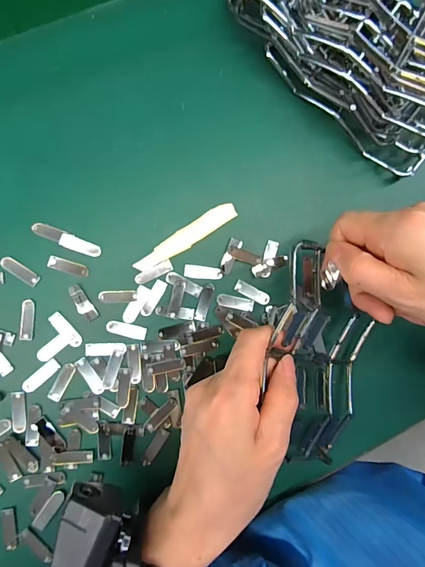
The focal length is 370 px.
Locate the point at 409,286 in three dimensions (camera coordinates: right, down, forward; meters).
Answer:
(0.105, 0.001, 0.199)

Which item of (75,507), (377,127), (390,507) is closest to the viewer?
(75,507)

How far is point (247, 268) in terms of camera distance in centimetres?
28.0

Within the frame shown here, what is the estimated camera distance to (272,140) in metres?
0.286

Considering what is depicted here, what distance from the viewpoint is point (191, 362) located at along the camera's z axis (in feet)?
0.896

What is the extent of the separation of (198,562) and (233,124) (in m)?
0.283

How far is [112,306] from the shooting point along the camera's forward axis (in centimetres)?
26.8

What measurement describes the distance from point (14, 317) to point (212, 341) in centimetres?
14.1

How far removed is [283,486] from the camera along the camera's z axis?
0.927ft

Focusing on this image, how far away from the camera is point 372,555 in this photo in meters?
0.215

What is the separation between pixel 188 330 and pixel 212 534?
0.125 metres

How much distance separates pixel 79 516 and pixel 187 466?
60 mm

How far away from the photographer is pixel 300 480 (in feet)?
0.934

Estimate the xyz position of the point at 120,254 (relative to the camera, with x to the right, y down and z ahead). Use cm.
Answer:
(-6.6, -2.1, 26.8)

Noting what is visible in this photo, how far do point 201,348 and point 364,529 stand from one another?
151mm

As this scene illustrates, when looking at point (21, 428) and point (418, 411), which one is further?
point (418, 411)

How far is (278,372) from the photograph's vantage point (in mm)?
229

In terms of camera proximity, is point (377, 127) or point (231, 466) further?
point (377, 127)

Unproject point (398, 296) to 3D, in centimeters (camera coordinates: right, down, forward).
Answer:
(10.0, 0.7, 20.1)

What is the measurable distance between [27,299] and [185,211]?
0.128m

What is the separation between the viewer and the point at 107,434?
0.266m

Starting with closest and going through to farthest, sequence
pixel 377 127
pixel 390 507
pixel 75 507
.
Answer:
pixel 75 507
pixel 390 507
pixel 377 127

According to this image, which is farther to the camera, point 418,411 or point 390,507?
point 418,411
